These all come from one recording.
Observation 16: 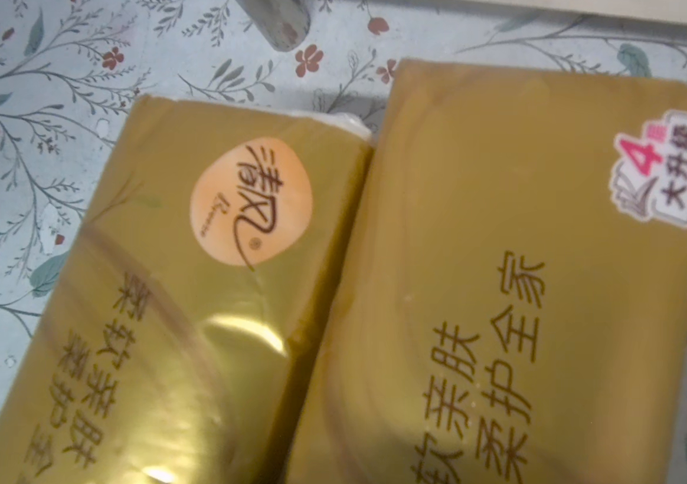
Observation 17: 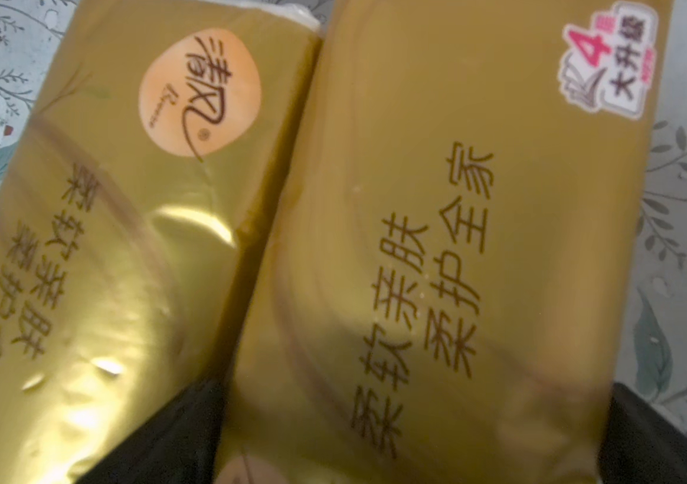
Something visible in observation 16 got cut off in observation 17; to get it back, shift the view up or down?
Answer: Up.
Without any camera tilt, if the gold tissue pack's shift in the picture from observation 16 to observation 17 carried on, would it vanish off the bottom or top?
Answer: Top.
